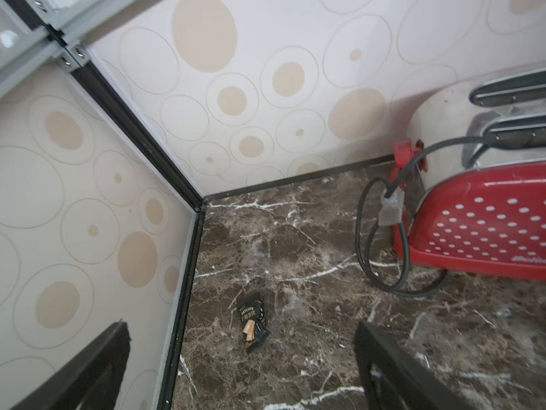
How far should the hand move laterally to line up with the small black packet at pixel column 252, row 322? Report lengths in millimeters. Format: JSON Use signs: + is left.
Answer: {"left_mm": -16}
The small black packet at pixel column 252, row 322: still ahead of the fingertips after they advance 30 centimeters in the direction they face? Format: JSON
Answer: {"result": false}
